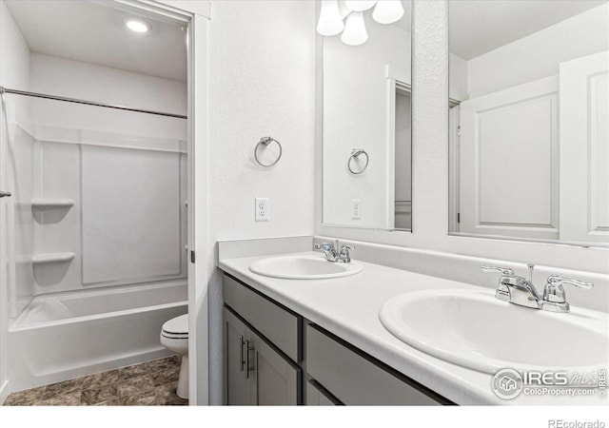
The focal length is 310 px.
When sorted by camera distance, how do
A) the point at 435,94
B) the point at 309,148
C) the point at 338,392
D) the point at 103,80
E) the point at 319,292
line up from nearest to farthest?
the point at 338,392
the point at 319,292
the point at 435,94
the point at 309,148
the point at 103,80

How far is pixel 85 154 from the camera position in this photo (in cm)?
245

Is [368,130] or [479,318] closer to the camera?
[479,318]

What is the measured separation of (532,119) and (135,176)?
2768 millimetres

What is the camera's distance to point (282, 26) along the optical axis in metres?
1.58

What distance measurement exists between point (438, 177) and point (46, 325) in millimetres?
2263

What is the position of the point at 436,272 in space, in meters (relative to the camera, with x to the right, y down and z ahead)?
(0.45, 0.20, 1.05)

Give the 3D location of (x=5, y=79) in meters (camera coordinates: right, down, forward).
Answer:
(-1.74, -0.78, 1.78)

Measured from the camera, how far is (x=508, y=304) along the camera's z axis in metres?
0.73

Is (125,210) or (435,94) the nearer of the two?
(435,94)

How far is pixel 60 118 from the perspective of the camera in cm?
236

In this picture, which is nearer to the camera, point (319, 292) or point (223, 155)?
point (319, 292)

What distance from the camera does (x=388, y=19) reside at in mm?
1330

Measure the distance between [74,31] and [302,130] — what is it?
173cm

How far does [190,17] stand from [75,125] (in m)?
1.69

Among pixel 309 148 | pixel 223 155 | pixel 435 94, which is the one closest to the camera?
pixel 435 94

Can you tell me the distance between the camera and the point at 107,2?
4.02 ft

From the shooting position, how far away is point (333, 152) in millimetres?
1621

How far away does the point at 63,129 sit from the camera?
2.36m

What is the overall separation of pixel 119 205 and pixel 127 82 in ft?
3.51

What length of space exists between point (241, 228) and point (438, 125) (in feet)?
3.12

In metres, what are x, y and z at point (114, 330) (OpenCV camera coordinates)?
(-1.24, 0.76, 2.00)

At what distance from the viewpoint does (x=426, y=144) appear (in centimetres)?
115
